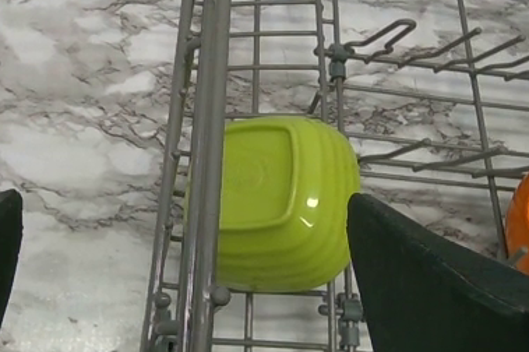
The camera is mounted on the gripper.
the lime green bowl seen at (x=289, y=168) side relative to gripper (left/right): Right.
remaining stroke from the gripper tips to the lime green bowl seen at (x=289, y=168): 8.4 centimetres.
